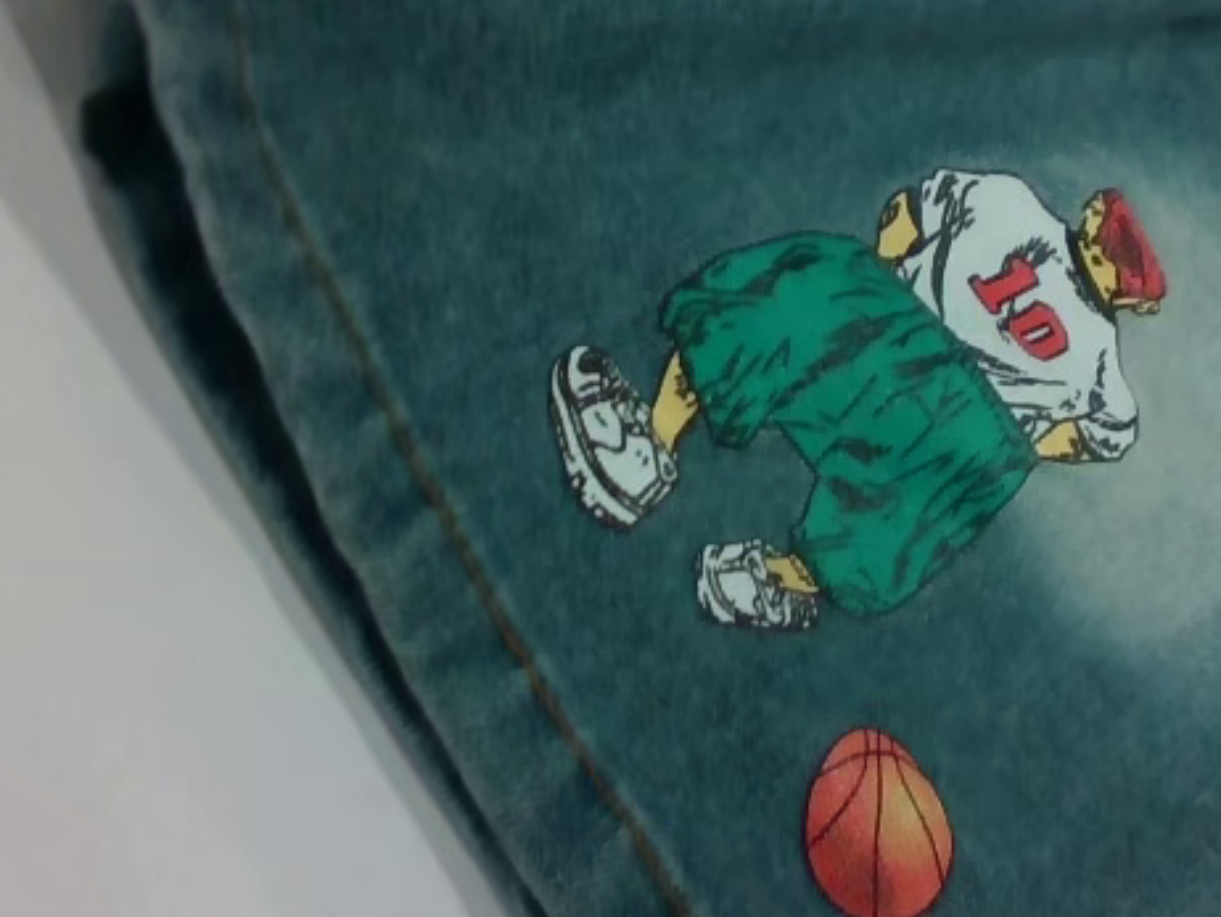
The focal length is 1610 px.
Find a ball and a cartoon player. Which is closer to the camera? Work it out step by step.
Ball: at (876, 831), depth ≈ 22.3 cm
Cartoon player: at (939, 360), depth ≈ 25.9 cm
Comparison: 22.3 < 25.9
Closer to the camera: ball
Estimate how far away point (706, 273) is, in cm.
23.3
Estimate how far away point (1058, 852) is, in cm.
24.6
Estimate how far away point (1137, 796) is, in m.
0.262
